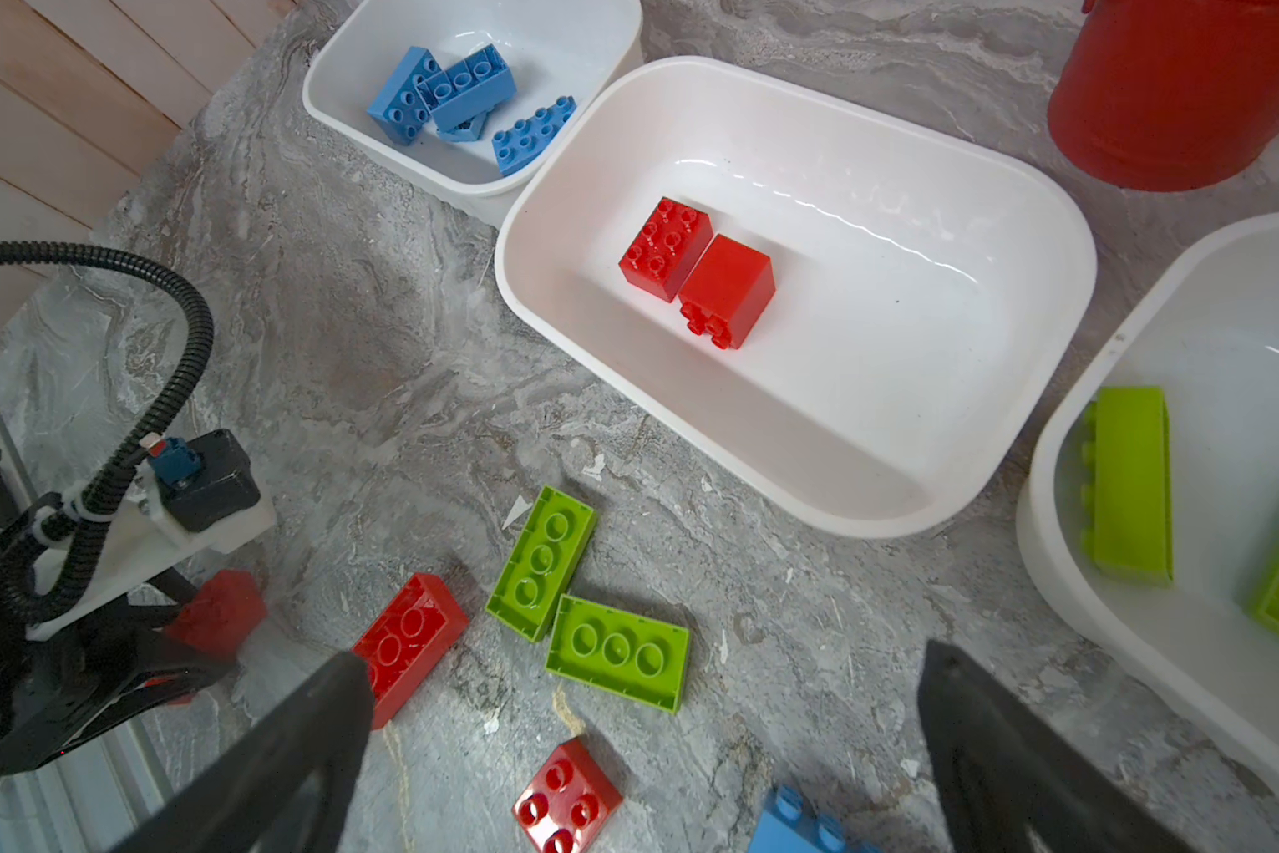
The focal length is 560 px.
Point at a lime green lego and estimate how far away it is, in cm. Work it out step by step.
Position in the image: (617, 651)
Edges: (553, 635), (684, 672)
Size in pixels = √((684 - 553)² + (672 - 635)²) = 136 px
Actual size ≈ 6.4 cm
Distance from the camera = focal length · actual size / size in pixels = 560 · 6.4 / 136 = 26.4 cm
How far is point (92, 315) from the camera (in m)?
0.50
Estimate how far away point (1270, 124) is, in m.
0.24
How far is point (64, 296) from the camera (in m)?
0.52
